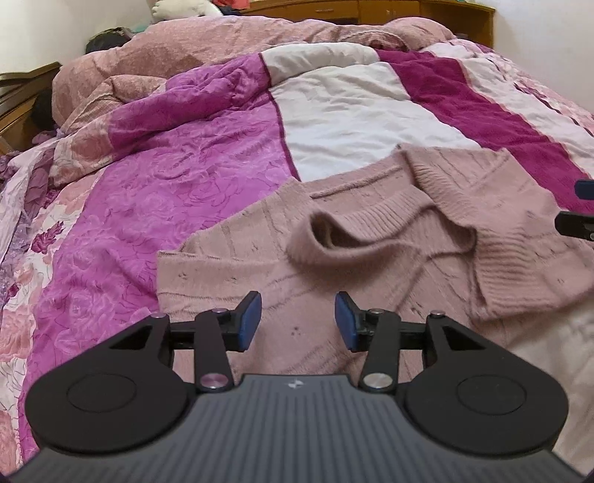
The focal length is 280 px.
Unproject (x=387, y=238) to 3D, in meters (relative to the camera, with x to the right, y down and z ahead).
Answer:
(0.062, 0.004, 0.185)

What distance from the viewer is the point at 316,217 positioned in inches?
7.25

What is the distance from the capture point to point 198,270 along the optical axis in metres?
0.24

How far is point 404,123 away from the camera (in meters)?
0.40

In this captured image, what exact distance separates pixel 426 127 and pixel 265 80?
0.37m

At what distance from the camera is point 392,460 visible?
0.04 metres

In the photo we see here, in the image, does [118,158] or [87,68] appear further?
[87,68]

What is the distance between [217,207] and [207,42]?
0.82m

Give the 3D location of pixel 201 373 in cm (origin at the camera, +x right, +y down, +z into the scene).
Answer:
(-2.4, 3.5, 6.0)

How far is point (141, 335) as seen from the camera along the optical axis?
77 mm

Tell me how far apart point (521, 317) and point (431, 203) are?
0.11 meters

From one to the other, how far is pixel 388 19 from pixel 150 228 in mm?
2413

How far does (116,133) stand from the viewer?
49.6 cm

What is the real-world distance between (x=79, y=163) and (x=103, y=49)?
6.121 ft

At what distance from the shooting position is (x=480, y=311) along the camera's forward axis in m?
0.14

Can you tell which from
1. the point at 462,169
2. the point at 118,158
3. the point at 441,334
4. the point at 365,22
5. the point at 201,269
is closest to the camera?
the point at 441,334

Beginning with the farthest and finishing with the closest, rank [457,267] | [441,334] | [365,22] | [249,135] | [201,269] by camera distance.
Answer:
[365,22], [249,135], [201,269], [457,267], [441,334]

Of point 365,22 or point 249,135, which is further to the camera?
point 365,22

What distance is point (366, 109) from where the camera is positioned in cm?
45.2

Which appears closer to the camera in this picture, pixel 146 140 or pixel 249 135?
pixel 249 135

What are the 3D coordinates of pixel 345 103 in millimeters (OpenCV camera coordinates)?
(93, -248, 486)

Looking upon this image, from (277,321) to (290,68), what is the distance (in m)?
0.57

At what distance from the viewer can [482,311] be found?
0.14 metres
